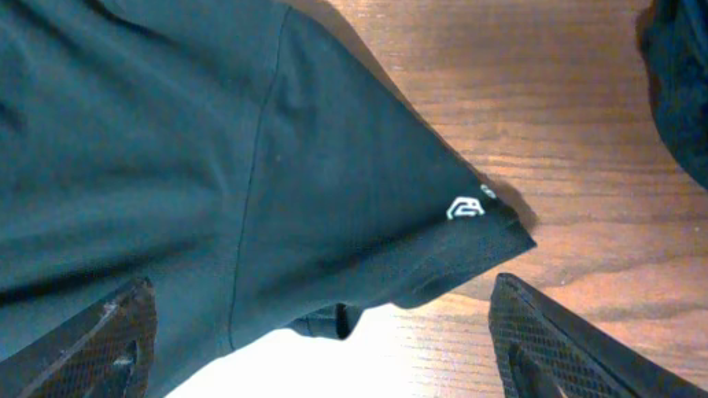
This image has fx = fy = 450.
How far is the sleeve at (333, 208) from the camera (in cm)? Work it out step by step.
Real size ≈ 14.5 cm
Edge pixels: (233, 314), (418, 121)
Size in pixels = √((418 − 233)² + (314 − 121)²) = 267 px
Depth = focal length × real size / size in pixels = 450 × 14.5 / 267 = 24.4 cm
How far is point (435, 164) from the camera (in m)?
0.238
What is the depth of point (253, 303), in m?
0.240
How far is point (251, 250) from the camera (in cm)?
24.7
